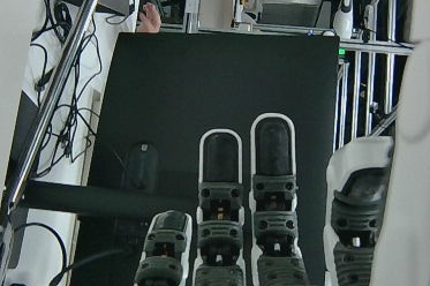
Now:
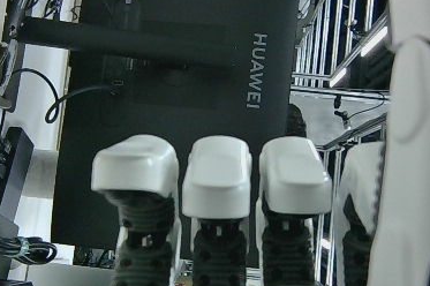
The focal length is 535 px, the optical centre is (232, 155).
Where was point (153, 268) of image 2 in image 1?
moved
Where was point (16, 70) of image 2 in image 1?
[19, 227]
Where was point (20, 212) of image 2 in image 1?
out of view
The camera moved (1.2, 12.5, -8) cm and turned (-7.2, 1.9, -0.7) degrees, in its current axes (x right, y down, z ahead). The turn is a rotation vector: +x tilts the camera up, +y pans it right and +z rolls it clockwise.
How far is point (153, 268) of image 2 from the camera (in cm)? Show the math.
Same point in image 1: it moved, so can't triangulate
Depth ≈ 15.9 cm
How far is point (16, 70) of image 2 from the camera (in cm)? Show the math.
Same point in image 1: (19, 227)
Lens distortion: small
Without the rotation = (19, 227) rotated by (7.2, -1.9, 0.7) degrees = (0, 157)
Disparity in y = 157 - 70 = 87 px
Pixels from centre = 157 - 155 = 2 px
Depth = (focal length * move down - pixels from centre * move ahead) / disparity = (535 * 12.5 - 2 * (-8)) / 87 = (6687.5 - (-16)) / 87 = 6703.5 / 87 = 77.1 cm
